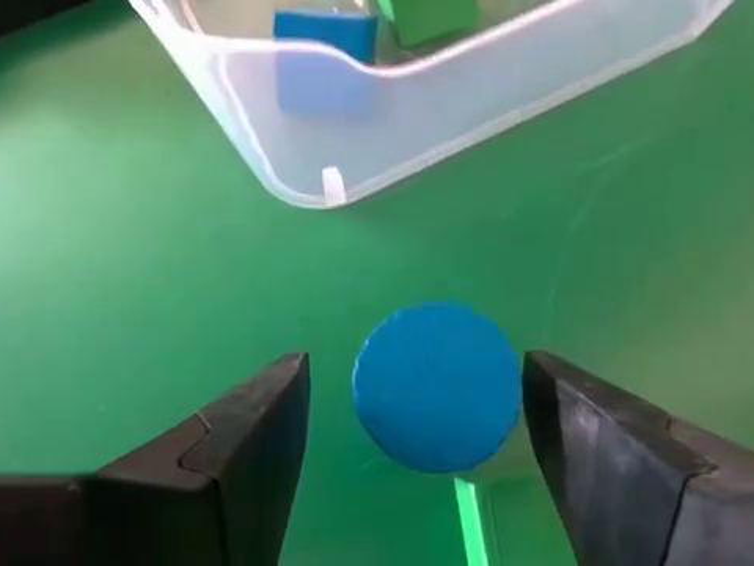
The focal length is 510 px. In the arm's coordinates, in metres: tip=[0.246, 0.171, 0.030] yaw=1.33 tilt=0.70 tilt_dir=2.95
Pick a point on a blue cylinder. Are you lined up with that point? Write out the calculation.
Blue cylinder: pixel (437, 387)
Where the gripper would land, going straight down: (422, 376)
Offset right in the image ≈ 0.002 m
Offset up in the image ≈ -0.004 m
Image right, in the arm's axes = (cos(yaw), sin(yaw)) = (cos(1.33), sin(1.33)) = (0.238, 0.971)
Image up, in the arm's axes = (-sin(yaw), cos(yaw)) = (-0.971, 0.238)
Move = offset right × image right + offset up × image up = 0.002 × (0.238, 0.971) + (-0.004) × (-0.971, 0.238) = (0.004, 0.001) m
Goal = tip + move = (0.246, 0.171) + (0.004, 0.001) = (0.250, 0.172) m
Length of the move = √(0.004² + 0.001²) = 0.004 m
Lined up (within 0.02 m)? 0.004 < 0.02, so yes
